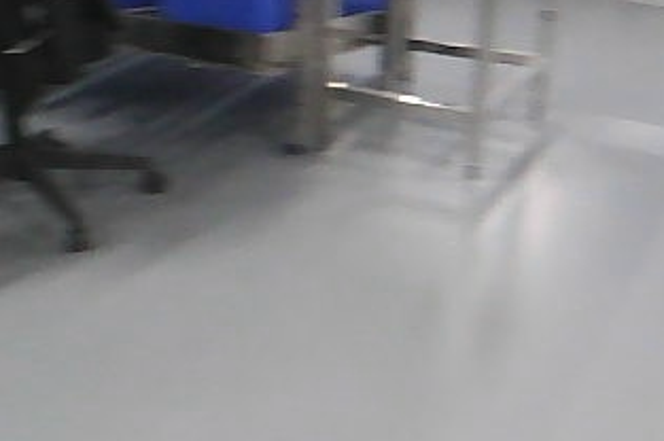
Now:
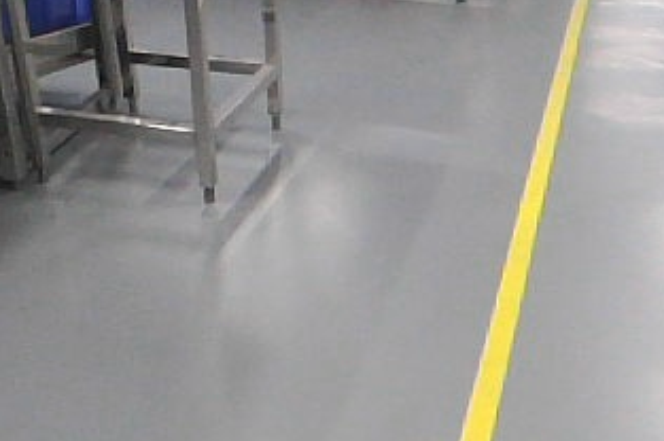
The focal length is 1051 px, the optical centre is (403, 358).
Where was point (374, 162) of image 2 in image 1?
[626, 156]
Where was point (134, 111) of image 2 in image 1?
[411, 92]
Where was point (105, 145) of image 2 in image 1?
[380, 121]
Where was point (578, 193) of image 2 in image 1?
out of view
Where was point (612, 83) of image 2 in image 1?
out of view
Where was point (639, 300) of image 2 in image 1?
out of view
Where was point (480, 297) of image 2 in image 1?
out of view
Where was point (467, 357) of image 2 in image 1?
out of view
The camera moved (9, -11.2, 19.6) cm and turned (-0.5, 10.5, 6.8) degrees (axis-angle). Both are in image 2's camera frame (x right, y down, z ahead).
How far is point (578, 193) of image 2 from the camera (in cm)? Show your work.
In image 1: out of view, so can't triangulate
Estimated depth ≈ 282.7 cm
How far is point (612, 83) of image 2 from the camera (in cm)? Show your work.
In image 1: out of view, so can't triangulate
Estimated depth ≈ 363.2 cm
